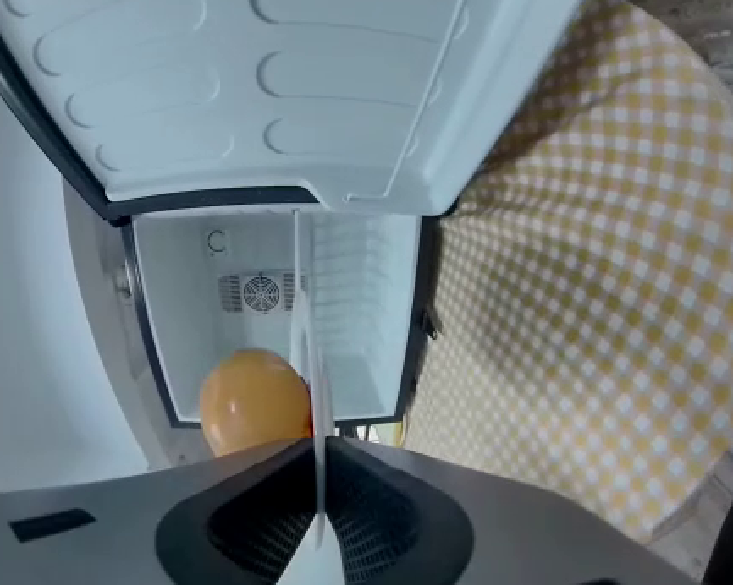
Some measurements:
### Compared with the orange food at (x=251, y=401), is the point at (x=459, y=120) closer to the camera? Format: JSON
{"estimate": false}

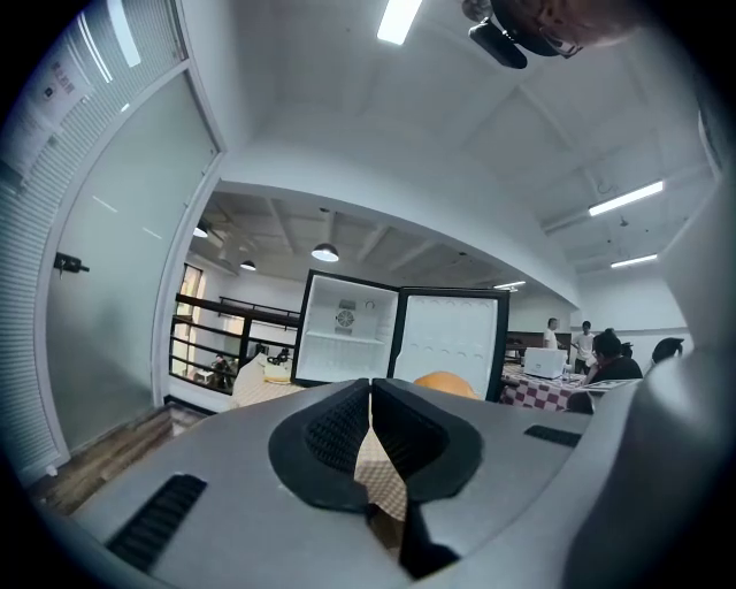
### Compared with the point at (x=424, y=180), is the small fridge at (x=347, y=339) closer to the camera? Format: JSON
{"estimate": true}

